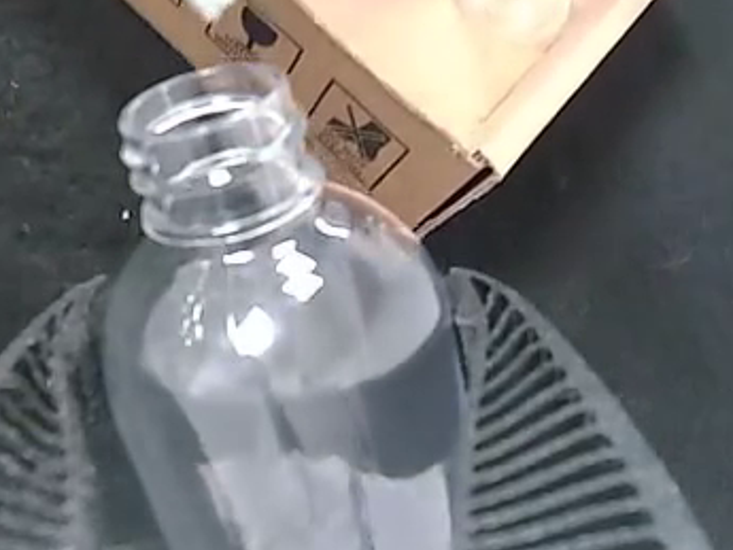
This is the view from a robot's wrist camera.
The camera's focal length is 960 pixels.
Relative to the camera, the cardboard box located at (368, 117) sits at a depth of 20.4 cm.
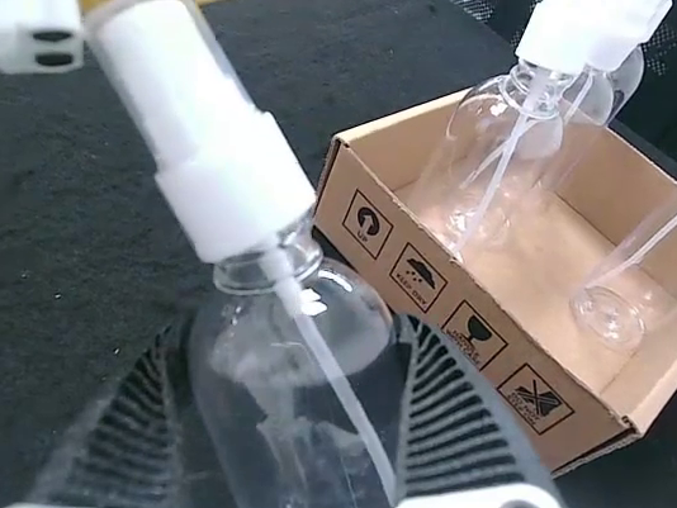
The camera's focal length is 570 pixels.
Relative to the camera, pixel (661, 53) sits at a depth of 52.0 cm.
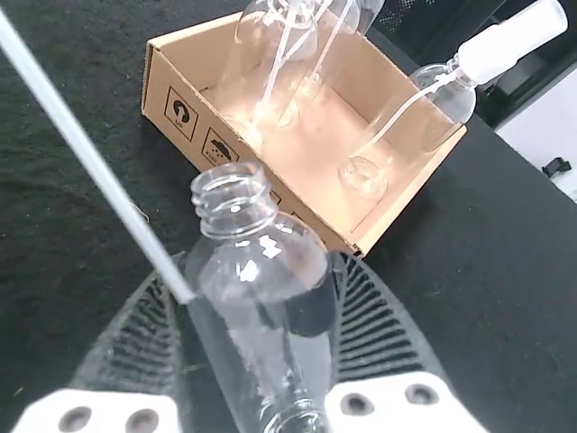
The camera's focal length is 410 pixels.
Relative to the camera, the open bottle located at (257, 299) sits at a depth of 13.1 cm.
